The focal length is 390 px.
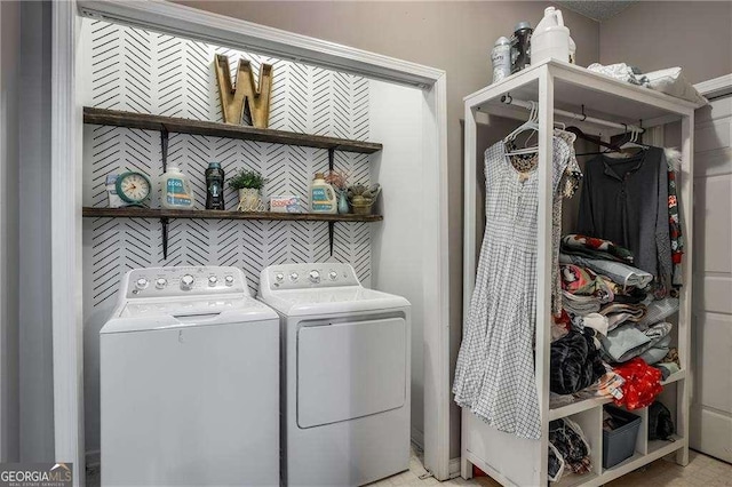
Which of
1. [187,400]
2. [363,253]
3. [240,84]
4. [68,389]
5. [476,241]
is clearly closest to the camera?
[68,389]

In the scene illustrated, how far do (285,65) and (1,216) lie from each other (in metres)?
1.95

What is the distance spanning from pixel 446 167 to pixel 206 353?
4.63ft

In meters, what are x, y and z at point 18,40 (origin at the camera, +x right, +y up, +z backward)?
(-1.11, 0.65, -1.25)

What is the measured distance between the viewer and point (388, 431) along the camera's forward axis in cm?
204

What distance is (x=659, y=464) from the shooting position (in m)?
2.10

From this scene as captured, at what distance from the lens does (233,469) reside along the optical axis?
5.60 ft

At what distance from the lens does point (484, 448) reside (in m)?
1.87

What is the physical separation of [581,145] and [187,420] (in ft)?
8.65

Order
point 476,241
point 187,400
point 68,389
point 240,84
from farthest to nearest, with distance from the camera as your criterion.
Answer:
1. point 240,84
2. point 476,241
3. point 187,400
4. point 68,389

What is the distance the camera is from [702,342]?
2.20m

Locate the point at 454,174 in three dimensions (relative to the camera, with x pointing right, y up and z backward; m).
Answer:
(0.46, 0.36, -2.03)

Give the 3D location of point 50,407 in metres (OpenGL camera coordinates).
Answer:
(-1.09, -0.57, -1.36)

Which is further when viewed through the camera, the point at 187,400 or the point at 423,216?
the point at 423,216

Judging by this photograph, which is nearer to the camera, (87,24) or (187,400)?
(187,400)

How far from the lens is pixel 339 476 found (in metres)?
1.91

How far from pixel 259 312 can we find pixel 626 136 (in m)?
2.31

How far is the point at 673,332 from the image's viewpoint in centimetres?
222

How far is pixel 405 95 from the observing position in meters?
2.49

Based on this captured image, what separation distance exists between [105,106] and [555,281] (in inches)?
96.9

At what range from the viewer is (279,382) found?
187 centimetres

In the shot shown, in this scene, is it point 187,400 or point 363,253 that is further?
point 363,253

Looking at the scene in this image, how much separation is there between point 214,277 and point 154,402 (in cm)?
80
